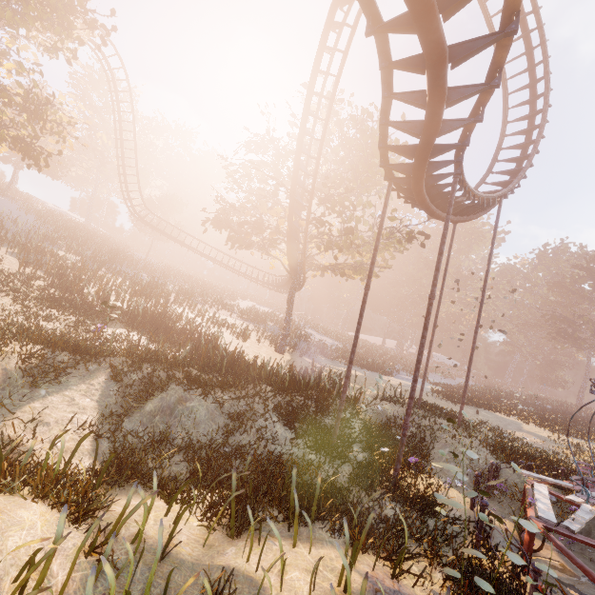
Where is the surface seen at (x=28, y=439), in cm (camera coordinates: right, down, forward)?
(-562, 296, 634)

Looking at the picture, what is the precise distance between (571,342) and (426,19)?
214 feet

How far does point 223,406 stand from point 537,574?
26.0 feet

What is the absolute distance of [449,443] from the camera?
12.7 meters

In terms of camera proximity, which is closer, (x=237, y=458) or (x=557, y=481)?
(x=237, y=458)

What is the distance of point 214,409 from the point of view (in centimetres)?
942

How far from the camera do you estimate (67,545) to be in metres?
4.07

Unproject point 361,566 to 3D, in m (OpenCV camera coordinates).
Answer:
(1.11, 4.69, 5.28)

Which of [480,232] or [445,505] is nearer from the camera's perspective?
[445,505]

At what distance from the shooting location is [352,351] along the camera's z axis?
10330mm

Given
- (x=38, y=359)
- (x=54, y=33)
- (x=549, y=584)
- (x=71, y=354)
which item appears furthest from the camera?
(x=54, y=33)

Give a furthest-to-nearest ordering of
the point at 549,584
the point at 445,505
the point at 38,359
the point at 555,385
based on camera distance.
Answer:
1. the point at 555,385
2. the point at 38,359
3. the point at 445,505
4. the point at 549,584

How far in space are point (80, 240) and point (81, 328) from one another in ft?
75.7

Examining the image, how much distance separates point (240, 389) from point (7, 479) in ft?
20.3

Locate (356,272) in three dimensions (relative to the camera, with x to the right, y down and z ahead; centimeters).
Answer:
(509, -212, 2624)

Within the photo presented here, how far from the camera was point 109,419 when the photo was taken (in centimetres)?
830

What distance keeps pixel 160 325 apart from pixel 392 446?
13.0m

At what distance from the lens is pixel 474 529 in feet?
25.5

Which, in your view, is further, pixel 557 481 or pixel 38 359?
pixel 557 481

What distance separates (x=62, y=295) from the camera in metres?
15.3

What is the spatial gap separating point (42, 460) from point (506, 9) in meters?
11.9

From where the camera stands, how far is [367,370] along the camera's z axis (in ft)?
102

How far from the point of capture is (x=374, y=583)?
16.4 feet
